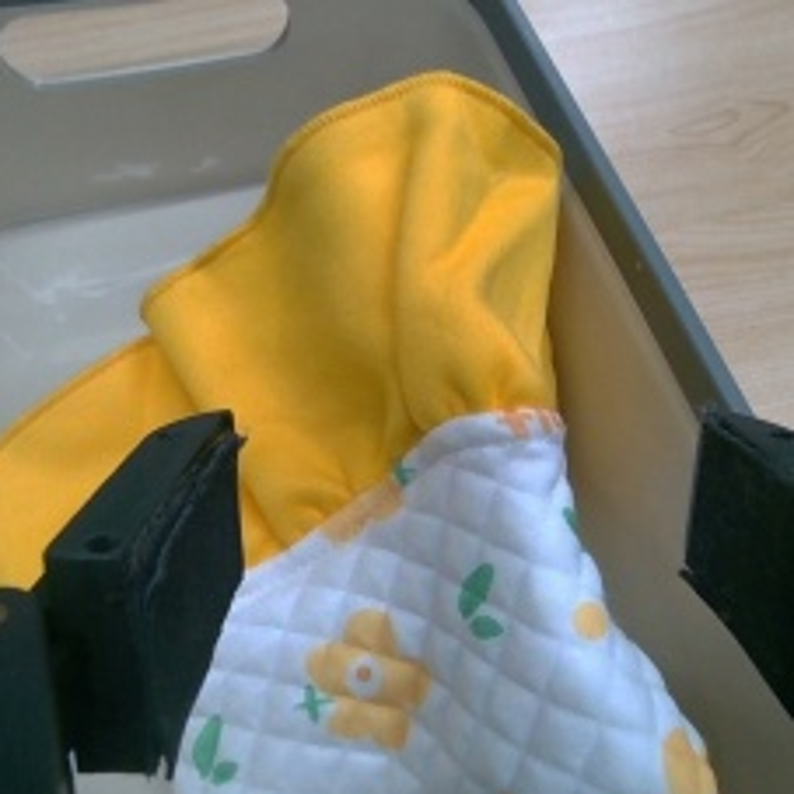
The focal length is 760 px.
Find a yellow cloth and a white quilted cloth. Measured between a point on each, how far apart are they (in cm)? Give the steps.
Yellow cloth: at (348, 323), depth: about 16.5 cm
White quilted cloth: at (435, 704), depth: about 15.8 cm
Offset across the image: about 8.2 cm
Depth offset = 16.5 - 15.8 = 0.7 cm
Straight-line distance = sqrt(offset across the image^2 + depth offset^2) = sqrt(8.2^2 + 0.7^2) = 8.2 cm
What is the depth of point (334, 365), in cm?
17.5
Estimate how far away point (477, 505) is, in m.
0.15
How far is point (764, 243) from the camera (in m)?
0.29
